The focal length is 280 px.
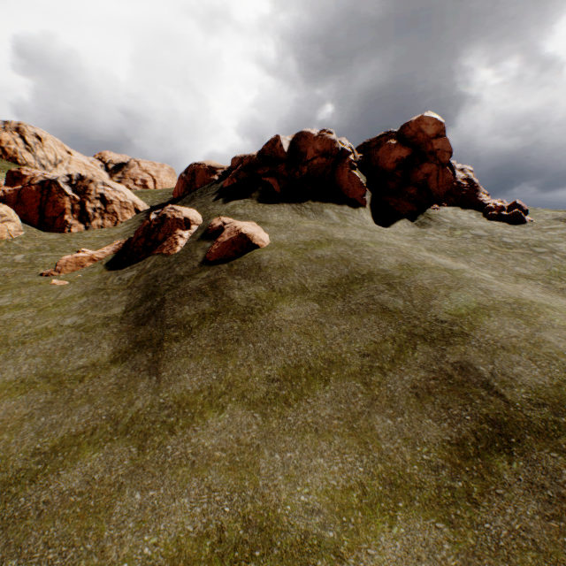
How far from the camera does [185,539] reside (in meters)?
5.29

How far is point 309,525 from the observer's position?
214 inches

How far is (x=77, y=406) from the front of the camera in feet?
26.9

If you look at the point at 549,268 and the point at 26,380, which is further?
the point at 549,268

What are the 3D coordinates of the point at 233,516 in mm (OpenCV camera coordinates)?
(-968, 4614, 5582)

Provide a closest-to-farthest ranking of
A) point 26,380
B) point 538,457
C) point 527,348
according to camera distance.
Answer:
1. point 538,457
2. point 527,348
3. point 26,380

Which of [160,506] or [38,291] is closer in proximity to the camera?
[160,506]

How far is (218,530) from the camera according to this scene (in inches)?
213

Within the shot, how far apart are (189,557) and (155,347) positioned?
19.6ft

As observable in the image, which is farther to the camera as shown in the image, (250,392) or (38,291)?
(38,291)

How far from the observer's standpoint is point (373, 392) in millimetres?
8000

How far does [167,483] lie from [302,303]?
672 cm

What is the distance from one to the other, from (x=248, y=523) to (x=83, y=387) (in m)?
6.62

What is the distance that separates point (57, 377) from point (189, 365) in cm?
472

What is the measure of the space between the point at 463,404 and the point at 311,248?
8.75 m

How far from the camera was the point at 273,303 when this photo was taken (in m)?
10.7

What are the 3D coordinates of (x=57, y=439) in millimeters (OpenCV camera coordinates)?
(-5795, 4026, 7258)

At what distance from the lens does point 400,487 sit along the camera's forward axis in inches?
241

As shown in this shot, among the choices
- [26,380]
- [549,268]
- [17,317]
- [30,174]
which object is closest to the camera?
[26,380]

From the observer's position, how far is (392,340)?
9.35 m

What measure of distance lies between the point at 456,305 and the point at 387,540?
301 inches

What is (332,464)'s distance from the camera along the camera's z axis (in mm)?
6465

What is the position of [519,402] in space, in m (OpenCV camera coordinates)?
(5.90, 2.99, 7.05)
